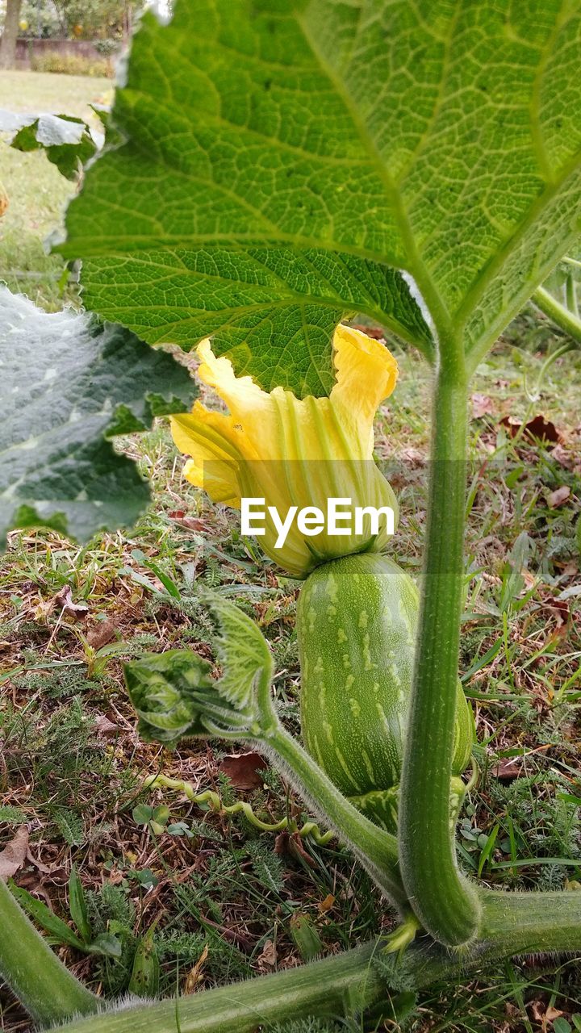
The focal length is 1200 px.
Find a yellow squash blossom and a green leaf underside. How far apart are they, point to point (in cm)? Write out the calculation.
Yellow squash blossom: at (296, 449), depth ≈ 53.7 cm
Green leaf underside: at (253, 305), depth ≈ 49.6 cm
Offset in the image plane ≈ 6.0 cm
Depth offset = 53.7 − 49.6 = 4.1 cm
Distance = √(offset in the image plane² + depth offset²) = √(6.0² + 4.1²) = 7.3 cm
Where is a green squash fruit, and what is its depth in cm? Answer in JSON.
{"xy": [363, 679], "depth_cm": 52.8}
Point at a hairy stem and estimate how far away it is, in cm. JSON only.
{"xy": [436, 684], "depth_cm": 44.0}
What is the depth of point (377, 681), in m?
0.526
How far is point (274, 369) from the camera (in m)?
0.558
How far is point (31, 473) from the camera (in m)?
0.413
